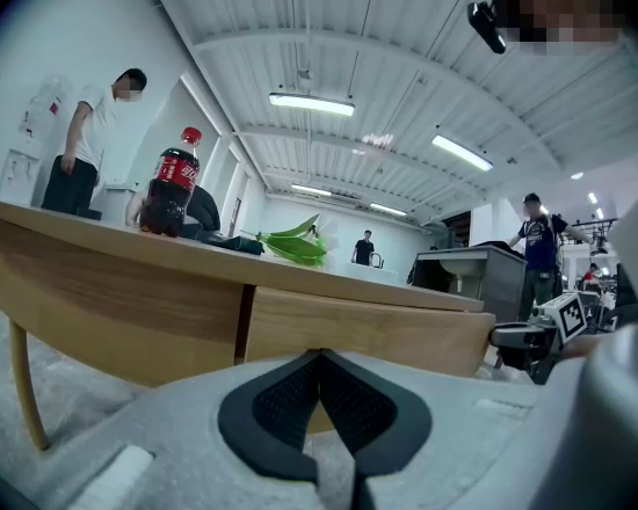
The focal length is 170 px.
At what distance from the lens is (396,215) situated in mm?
5276

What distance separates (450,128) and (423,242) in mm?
3806

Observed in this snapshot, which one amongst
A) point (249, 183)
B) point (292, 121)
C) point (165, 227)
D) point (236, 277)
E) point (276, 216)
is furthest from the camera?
point (276, 216)

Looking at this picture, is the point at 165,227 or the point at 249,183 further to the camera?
the point at 249,183

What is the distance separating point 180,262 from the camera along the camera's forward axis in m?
0.085

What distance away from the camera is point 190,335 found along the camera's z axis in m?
0.110

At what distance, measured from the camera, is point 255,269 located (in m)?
0.100

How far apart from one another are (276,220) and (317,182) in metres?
1.724

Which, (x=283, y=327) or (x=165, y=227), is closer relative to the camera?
(x=283, y=327)

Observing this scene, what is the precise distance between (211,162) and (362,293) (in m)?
3.890

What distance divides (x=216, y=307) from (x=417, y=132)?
352.5 centimetres

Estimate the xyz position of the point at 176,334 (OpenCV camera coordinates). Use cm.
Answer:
(-11.1, 6.0, 10.6)

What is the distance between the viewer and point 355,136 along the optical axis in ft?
9.530

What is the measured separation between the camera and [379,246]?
17.274 feet

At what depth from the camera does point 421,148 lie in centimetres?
272.1

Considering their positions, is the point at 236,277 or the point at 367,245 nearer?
the point at 236,277

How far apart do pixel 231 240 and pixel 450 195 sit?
5.347 m

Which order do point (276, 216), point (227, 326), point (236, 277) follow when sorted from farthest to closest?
point (276, 216) → point (227, 326) → point (236, 277)

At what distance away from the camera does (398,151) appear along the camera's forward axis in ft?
9.848

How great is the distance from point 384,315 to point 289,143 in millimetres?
4294

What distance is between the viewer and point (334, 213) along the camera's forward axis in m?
5.351

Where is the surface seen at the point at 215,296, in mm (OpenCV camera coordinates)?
(-76, 29, 115)

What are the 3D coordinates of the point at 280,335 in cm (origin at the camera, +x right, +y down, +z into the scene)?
(-2.5, 5.2, 10.4)
